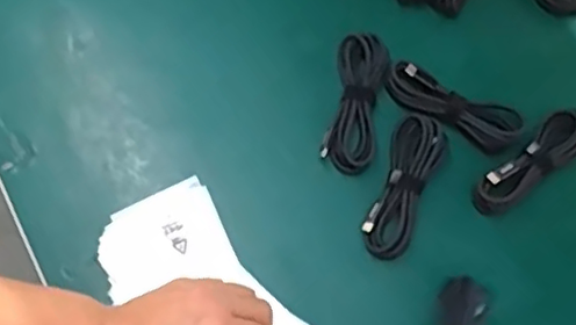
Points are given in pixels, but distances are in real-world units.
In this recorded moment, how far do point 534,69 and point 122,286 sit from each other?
0.368 meters

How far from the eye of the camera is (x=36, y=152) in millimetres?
542

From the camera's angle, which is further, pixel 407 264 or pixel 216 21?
pixel 216 21

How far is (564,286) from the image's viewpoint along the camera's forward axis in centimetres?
51.6

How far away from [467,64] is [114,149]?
291 millimetres

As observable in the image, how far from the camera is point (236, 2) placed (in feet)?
1.957

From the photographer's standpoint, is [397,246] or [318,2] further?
[318,2]

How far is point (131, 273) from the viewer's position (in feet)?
1.696

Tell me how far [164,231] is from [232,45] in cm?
16.8

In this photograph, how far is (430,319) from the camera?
515 millimetres

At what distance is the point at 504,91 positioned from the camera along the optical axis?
0.572 meters

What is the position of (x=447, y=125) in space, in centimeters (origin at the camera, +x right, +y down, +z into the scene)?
(12.3, -2.8, 55.2)

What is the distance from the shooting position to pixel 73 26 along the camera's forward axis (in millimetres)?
584

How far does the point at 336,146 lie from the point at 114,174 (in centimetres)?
17.1

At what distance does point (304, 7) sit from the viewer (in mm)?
596

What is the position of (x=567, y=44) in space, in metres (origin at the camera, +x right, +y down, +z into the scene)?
(0.232, -0.098, 0.596)

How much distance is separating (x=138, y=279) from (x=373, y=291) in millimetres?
173

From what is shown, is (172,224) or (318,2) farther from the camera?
(318,2)

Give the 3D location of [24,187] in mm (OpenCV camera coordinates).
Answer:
(-200, 19, 535)

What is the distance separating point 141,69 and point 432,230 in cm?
26.4

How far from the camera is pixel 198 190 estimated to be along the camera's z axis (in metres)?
0.530
